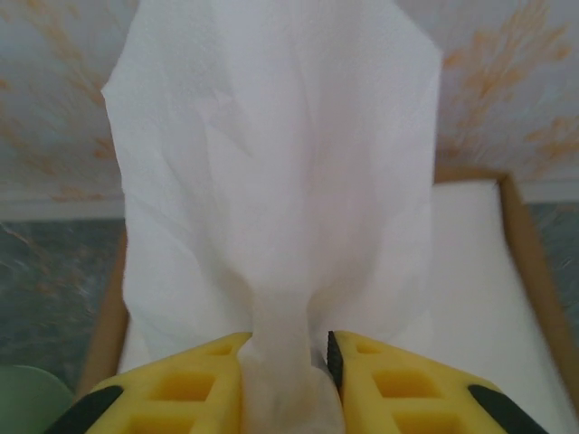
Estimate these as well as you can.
Which has more distance from the camera: the spot at pixel 498,292 or the white napkin located at 271,181? -> the spot at pixel 498,292
Give me the depth of the shallow cardboard tray located at 535,271. -> 17.2 cm
From this vantage point, how far off is the spot at pixel 475,358? -> 16.2 cm
